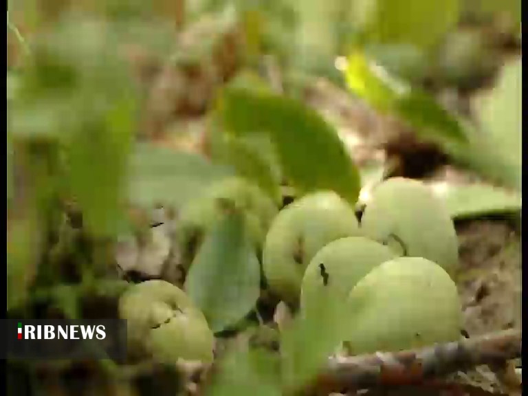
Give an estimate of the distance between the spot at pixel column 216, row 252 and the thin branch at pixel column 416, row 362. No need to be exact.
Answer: 9 centimetres
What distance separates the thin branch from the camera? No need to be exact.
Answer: 34 centimetres
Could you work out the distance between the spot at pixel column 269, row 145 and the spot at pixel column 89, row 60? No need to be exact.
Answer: 10 centimetres
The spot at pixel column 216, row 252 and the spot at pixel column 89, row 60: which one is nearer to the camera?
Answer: The spot at pixel column 89, row 60
